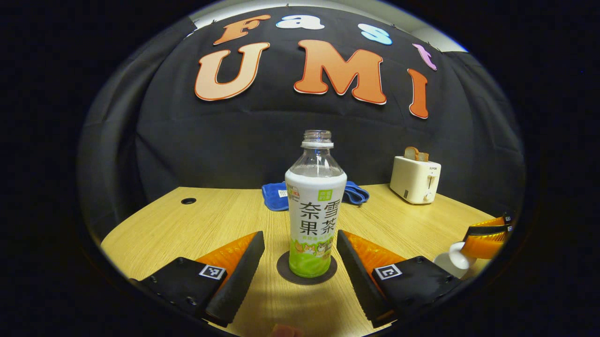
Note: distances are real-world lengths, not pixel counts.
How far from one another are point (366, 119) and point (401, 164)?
9.17 inches

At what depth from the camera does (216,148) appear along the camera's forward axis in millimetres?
470

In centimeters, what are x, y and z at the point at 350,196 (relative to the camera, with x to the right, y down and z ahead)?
(15.3, 8.6, 42.5)

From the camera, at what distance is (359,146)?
53.0 centimetres

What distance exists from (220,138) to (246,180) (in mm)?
201

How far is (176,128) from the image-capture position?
0.413m

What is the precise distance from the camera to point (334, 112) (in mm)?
466

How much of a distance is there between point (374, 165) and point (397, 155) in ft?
0.423

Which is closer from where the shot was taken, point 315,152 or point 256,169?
point 315,152

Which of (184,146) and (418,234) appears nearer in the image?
(418,234)

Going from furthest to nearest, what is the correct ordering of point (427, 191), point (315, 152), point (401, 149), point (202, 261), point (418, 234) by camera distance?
point (401, 149) > point (427, 191) > point (418, 234) > point (315, 152) > point (202, 261)

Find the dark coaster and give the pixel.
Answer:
[305,281]

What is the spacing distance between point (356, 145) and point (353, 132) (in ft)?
0.199

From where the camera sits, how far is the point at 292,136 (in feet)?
1.597

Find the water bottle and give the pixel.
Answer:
(316, 206)

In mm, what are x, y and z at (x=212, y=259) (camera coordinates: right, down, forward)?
(-65, 75, 80)

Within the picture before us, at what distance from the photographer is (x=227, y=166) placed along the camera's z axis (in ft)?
1.652

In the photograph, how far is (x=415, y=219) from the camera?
1.016 ft

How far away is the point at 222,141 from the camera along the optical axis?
1.523 feet
